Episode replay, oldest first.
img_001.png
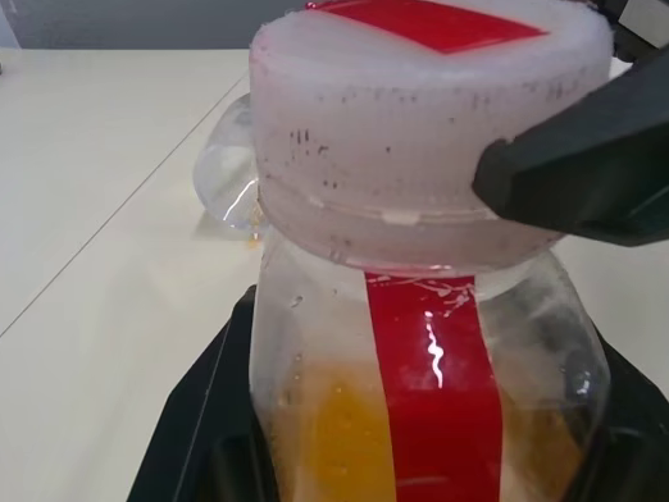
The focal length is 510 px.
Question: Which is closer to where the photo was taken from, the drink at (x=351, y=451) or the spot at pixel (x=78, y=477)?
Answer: the drink at (x=351, y=451)

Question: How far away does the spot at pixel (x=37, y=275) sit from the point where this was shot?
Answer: 0.284 m

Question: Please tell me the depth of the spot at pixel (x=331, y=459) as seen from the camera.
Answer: 0.061 m

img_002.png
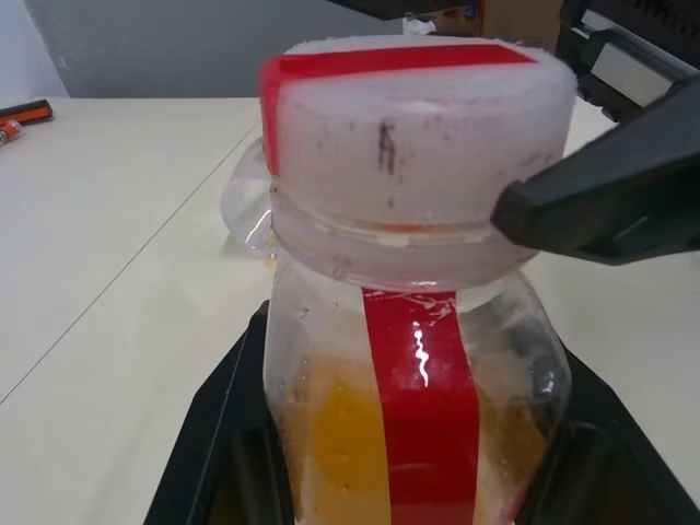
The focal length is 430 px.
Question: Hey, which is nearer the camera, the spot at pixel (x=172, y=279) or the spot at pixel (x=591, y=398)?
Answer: the spot at pixel (x=591, y=398)

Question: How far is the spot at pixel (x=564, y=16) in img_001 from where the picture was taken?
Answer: 0.063 m

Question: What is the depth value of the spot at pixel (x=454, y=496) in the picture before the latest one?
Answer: 0.061 m

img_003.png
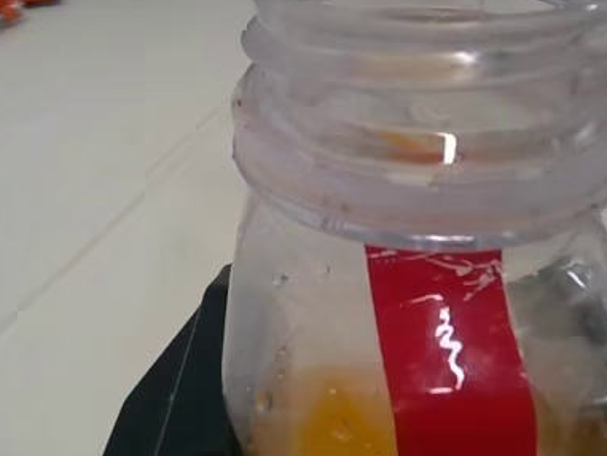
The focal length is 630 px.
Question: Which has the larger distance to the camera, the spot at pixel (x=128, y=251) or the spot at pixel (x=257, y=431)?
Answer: the spot at pixel (x=128, y=251)

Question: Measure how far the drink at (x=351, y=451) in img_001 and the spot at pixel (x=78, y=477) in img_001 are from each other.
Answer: 0.169 m

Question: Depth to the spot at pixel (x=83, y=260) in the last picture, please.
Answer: 0.284 m

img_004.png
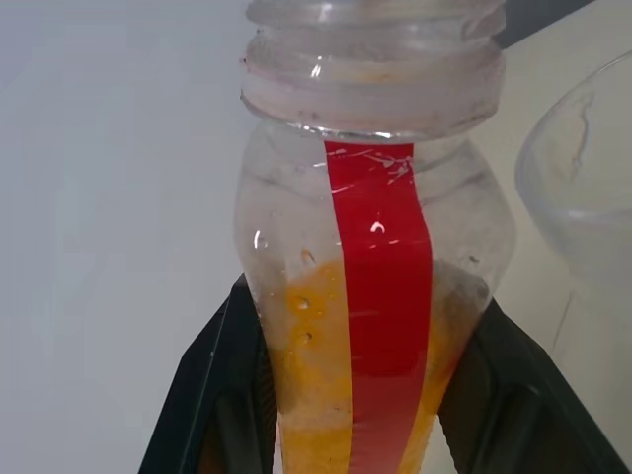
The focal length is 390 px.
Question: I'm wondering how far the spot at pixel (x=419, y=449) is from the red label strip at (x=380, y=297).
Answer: 0.039 m

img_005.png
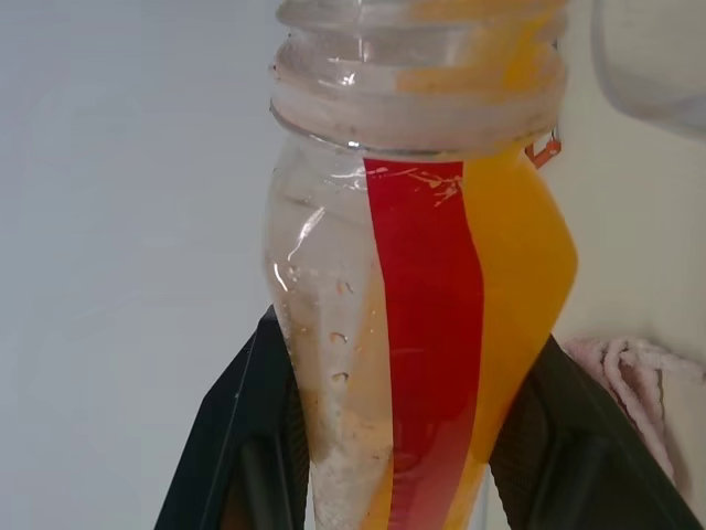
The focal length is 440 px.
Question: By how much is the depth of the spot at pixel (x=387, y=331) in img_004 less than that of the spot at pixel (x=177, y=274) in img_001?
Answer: 0.211 m

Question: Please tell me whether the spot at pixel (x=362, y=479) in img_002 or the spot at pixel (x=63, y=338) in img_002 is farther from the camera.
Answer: the spot at pixel (x=63, y=338) in img_002

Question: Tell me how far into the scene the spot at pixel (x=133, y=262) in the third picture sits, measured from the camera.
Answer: 0.280 m

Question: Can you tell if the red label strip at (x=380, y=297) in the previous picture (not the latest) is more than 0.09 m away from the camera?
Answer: no

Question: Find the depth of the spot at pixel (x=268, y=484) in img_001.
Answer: 0.063 m

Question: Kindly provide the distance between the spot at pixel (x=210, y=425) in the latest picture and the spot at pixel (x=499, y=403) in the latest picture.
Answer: 0.042 m

